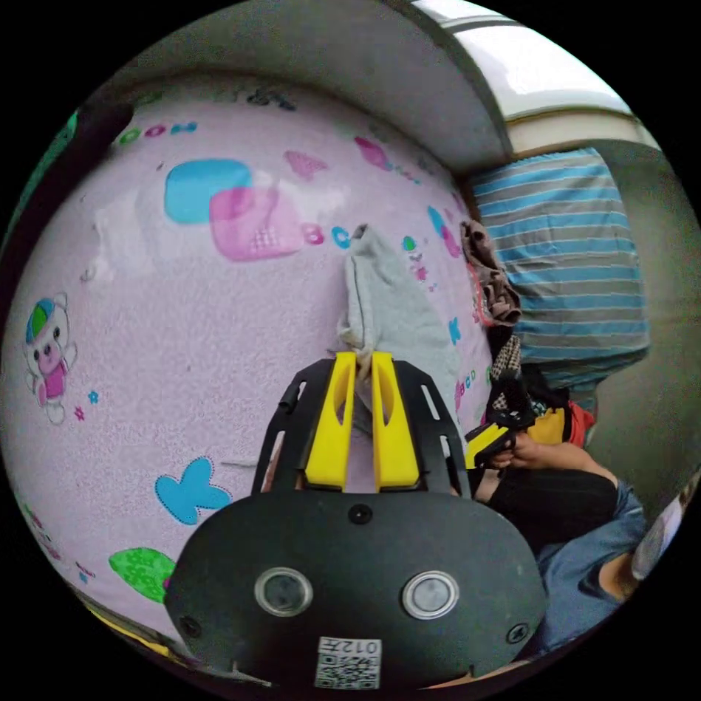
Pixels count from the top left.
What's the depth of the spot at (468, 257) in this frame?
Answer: around 770 mm
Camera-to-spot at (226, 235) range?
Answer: around 230 mm
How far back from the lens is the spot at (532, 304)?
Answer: around 899 mm
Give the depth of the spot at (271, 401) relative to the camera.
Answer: around 257 mm
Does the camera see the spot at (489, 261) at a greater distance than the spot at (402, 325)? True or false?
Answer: true
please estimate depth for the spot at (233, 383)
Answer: around 230 mm
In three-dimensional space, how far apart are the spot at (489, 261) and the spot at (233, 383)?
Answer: around 1021 mm
